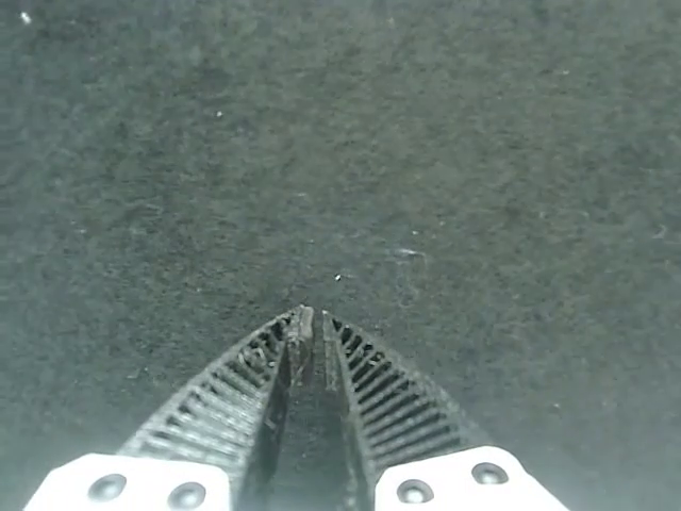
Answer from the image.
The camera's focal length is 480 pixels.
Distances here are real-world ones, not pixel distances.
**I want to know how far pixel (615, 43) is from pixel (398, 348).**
9.8 cm

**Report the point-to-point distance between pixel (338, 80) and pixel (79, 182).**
8.9 cm

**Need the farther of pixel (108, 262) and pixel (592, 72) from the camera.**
Pixel (108, 262)

